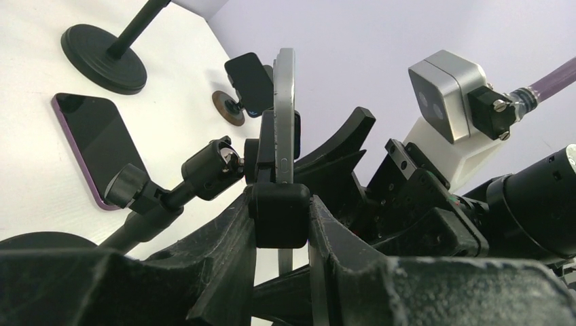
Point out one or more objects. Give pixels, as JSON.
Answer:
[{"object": "phone stand", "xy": [207, 170]}]

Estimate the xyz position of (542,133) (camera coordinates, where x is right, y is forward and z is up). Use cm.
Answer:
(59.4, 69.0, 7.8)

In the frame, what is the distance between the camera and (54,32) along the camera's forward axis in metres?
0.377

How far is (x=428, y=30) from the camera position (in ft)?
2.312

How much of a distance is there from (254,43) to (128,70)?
49.1 cm

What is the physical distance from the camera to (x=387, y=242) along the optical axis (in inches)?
6.01

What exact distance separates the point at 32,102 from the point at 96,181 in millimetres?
106

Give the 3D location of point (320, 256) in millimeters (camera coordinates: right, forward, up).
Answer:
(7, 74, -23)

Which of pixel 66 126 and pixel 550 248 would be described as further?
pixel 66 126

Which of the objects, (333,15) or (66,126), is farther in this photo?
(333,15)

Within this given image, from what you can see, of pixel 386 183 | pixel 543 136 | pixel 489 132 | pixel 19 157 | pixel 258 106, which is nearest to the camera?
pixel 489 132

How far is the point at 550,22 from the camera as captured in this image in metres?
0.627

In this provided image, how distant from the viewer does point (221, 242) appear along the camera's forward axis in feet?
0.278

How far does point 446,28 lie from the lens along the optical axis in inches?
27.24

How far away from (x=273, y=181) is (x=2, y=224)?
9.55 inches

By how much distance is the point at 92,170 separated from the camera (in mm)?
309

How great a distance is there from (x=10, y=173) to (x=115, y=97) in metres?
0.180

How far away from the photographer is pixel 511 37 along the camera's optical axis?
25.73 inches
